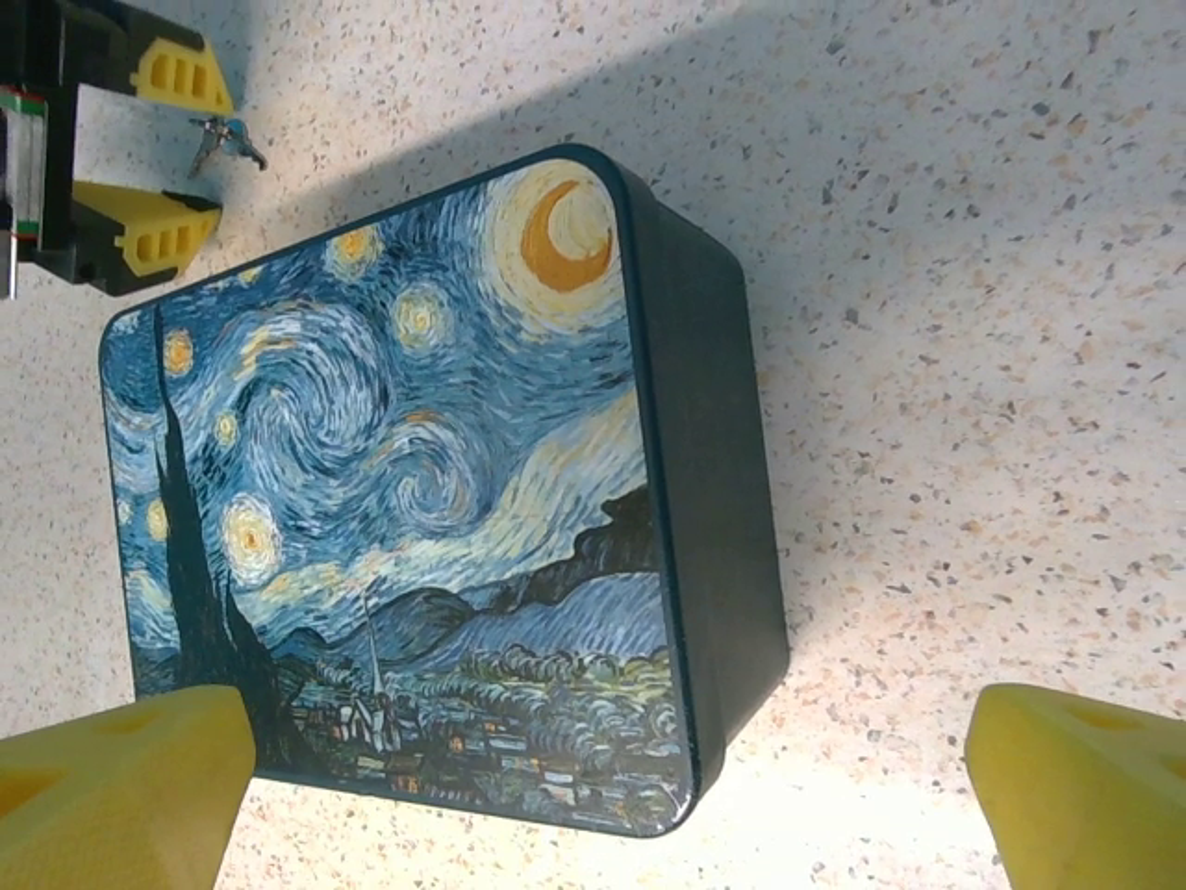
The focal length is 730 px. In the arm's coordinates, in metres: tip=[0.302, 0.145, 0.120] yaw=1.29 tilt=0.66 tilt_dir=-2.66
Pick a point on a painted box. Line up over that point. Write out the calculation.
Painted box: at (427, 483)
Where the gripper would land: (717, 645)
Gap right in the image ≈ -0.060 m
Gap up in the image ≈ 0.030 m
Image right, in the arm's axes = (cos(yaw), sin(yaw)) = (cos(1.29), sin(1.29)) = (0.277, 0.961)
Image up, in the arm's axes = (-sin(yaw), cos(yaw)) = (-0.961, 0.277)
Move = gap right * image right + gap up * image up = -0.060 * (0.277, 0.961) + 0.030 * (-0.961, 0.277) = (-0.045, -0.049) m
Goal = tip + move = (0.302, 0.145) + (-0.045, -0.049) = (0.257, 0.096) m
Length of the move = sqrt((-0.045)^2 + (-0.049)^2) = 0.067 m
Lined up to begin with (within 0.02 m)? 0.067 >= 0.02, so no
